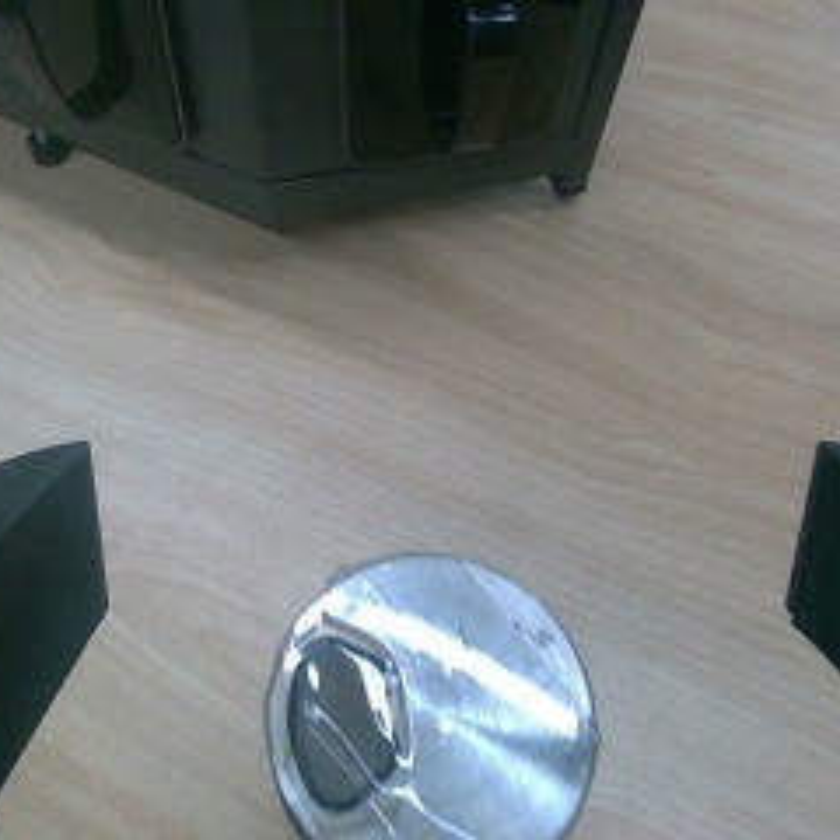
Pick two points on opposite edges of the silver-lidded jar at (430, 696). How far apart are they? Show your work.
Physical size: about 5.1 cm
Opposite edges: (267, 696), (589, 696)
Size in the image = 589 - 267 = 322 px
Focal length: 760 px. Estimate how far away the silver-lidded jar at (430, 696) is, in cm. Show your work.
Distance from the camera = focal length * physical size / size in the image = 760 * 5.1 / 322 = 12.0 cm
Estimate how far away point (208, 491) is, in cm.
25.2
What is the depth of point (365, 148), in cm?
26.4
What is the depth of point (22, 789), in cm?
20.5
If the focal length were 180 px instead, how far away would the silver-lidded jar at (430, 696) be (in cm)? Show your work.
Distance from the camera = focal length * physical size / size in the image = 180 * 5.1 / 322 = 2.9 cm
